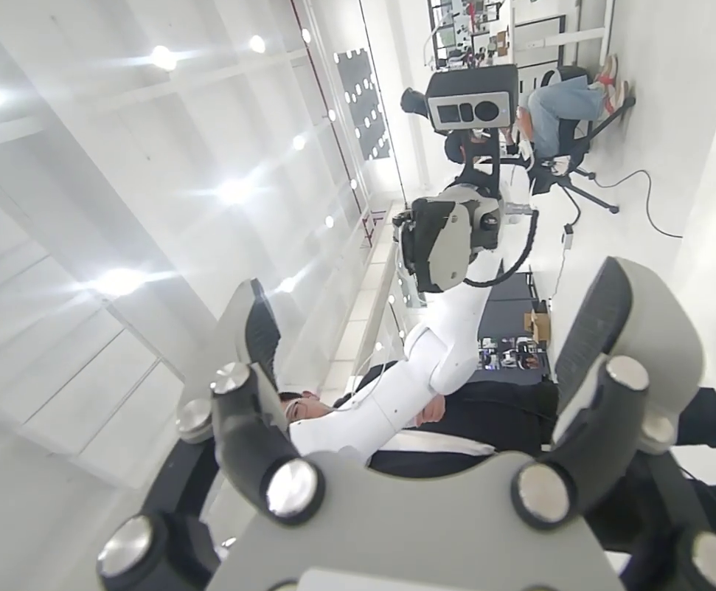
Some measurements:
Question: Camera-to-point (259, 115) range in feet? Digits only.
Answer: 14.9

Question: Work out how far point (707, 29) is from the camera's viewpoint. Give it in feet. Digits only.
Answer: 3.0

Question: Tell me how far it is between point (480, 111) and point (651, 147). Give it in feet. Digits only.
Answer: 6.4

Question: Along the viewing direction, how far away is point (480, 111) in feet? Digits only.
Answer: 0.7

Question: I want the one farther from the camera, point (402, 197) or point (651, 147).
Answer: point (402, 197)

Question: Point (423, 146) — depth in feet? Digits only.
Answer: 19.6

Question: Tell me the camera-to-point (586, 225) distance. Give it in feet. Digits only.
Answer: 7.9

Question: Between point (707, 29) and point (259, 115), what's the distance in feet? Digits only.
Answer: 15.4

